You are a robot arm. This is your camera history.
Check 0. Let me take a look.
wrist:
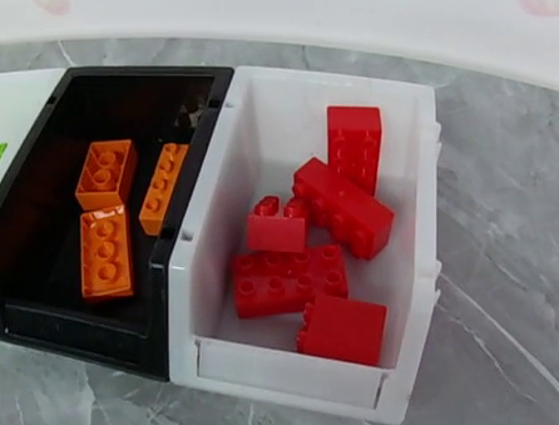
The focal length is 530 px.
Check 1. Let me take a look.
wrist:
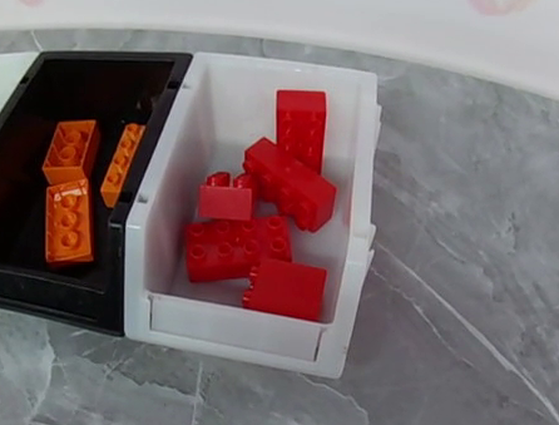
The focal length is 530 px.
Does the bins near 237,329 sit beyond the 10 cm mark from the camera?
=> yes
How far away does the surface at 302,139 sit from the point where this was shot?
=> 34.1 cm
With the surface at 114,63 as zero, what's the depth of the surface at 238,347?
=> -7.4 cm
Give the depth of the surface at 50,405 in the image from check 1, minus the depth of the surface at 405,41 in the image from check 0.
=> -17.3 cm
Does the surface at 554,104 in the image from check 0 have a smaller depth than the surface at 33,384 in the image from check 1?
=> no
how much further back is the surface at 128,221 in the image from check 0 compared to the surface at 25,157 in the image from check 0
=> 4.6 cm
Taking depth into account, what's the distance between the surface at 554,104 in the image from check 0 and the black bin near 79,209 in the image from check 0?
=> 39.3 cm
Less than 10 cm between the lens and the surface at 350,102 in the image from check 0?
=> no
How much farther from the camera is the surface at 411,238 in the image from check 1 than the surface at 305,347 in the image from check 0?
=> 9.3 cm
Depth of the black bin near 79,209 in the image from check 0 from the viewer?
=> 35.2 cm
